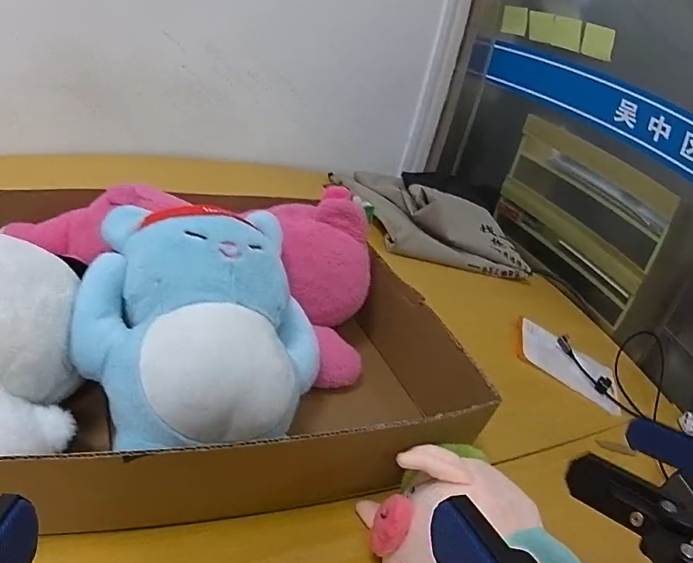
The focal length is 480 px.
Q: Measure the straight-line distance from the cardboard box at 118,491 to the spot at pixel 336,98.
A: 958 mm
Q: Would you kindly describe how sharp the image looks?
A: The image is somewhat soft, with fine details slightly blurred.
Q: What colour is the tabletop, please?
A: Yellow
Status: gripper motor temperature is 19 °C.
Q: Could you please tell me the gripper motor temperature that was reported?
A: The reported gripper motor temperature is 19 °C.
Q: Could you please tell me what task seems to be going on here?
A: Sorting plush toys
